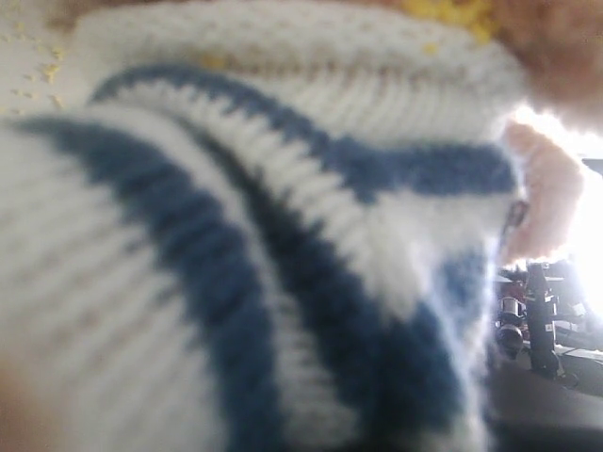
Which one's further back, point (545, 356) or point (15, 76)?
point (545, 356)
Judge whether point (17, 74) lies more than 110 millimetres away from the camera.
yes
Could you estimate how far point (14, 72) is from the camera? Measure in mm. Leave out the unit.
172
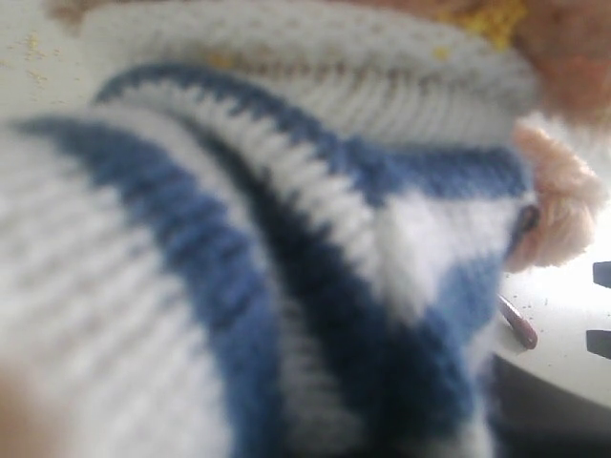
Which one's further back, point (49, 87) or point (546, 325)?
point (546, 325)
Judge whether point (576, 281) lies more than 200 millimetres away from the camera.
yes
Could you estimate how far point (599, 377) is from the camera? Measure in mm. Leave out the unit.
456
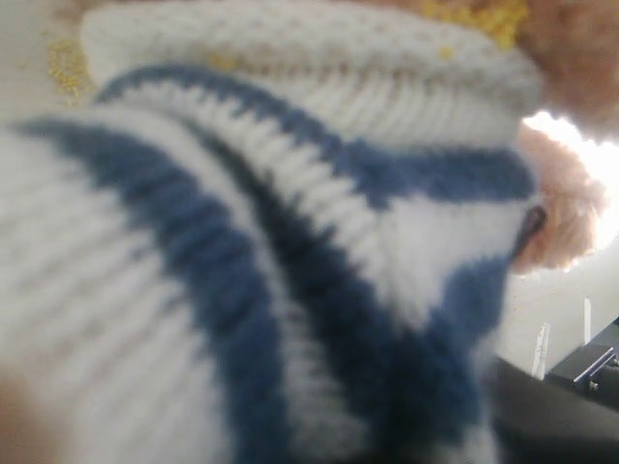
Which one's further back, point (591, 380) or point (514, 293)?
point (591, 380)
Judge whether point (609, 251) lies more than 300 millimetres away from the camera.
yes
Could you estimate how far point (589, 317) is from the camera? Measure in mm. Leave out the unit.
547
